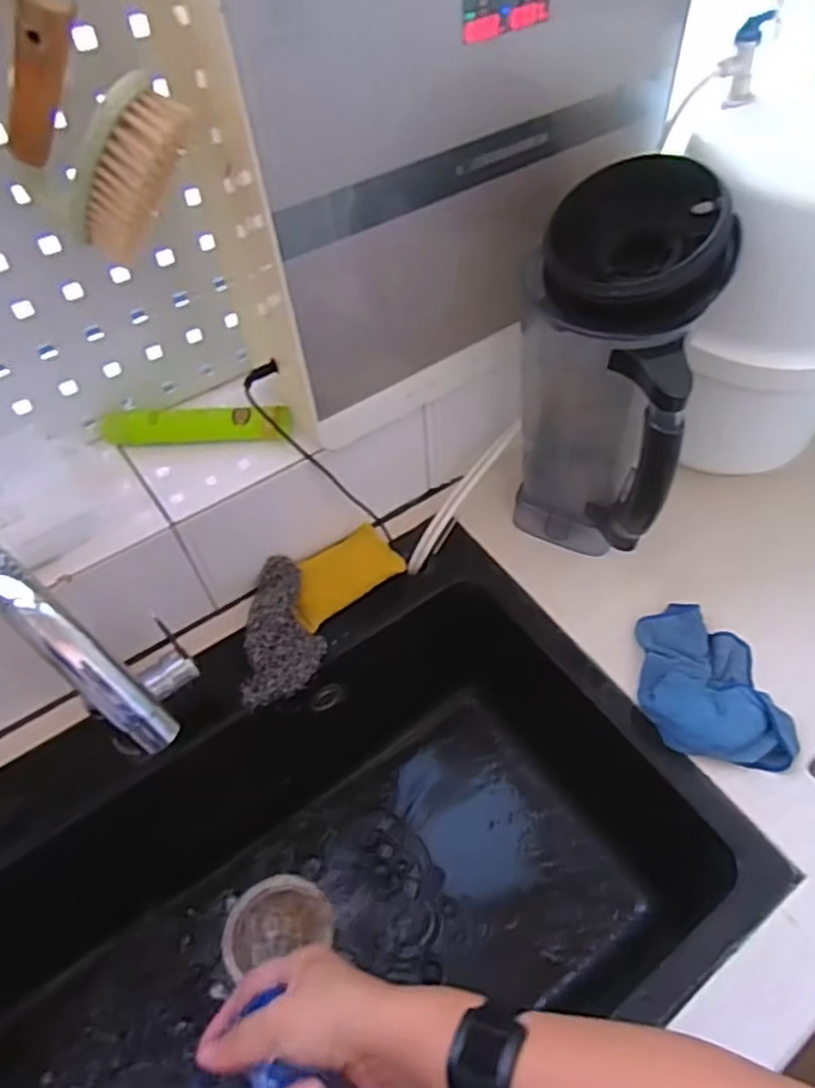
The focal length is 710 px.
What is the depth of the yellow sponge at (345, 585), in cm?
71.2
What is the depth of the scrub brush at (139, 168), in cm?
43.7
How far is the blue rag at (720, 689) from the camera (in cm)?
63.4
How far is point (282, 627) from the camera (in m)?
0.639
